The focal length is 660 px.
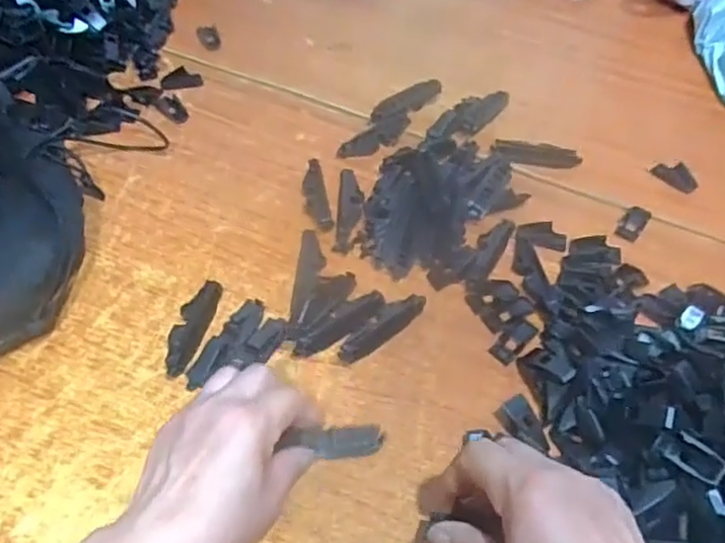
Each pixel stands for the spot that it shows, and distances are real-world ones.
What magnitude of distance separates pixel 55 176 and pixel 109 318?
12.9cm

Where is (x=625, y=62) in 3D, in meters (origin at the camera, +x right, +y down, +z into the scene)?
(0.291, -0.232, 0.737)

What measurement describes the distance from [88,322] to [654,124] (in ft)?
1.862

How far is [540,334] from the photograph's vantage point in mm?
496

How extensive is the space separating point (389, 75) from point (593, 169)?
0.240 m

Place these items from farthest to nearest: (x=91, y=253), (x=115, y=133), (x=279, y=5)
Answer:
(x=279, y=5) > (x=115, y=133) > (x=91, y=253)

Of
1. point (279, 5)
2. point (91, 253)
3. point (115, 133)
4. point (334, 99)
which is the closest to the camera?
point (91, 253)

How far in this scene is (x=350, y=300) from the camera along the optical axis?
0.497 metres

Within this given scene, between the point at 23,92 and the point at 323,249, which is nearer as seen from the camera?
the point at 323,249

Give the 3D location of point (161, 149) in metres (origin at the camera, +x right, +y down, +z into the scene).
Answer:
(-0.185, -0.112, 0.605)

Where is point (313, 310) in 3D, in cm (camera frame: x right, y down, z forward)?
(-3.6, 2.8, 48.0)

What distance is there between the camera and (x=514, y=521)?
12.27 inches

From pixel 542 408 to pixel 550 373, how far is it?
0.025 meters

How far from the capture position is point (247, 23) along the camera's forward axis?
0.759 m

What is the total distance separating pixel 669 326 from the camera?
1.650 ft

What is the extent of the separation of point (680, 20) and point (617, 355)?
530mm

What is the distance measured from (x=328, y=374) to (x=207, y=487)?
0.148 meters

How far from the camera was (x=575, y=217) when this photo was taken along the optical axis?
578 millimetres

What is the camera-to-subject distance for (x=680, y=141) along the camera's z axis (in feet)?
2.176

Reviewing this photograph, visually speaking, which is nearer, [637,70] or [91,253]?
[91,253]

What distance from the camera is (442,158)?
1.952 feet

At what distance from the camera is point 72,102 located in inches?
24.92

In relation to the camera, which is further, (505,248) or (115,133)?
(115,133)
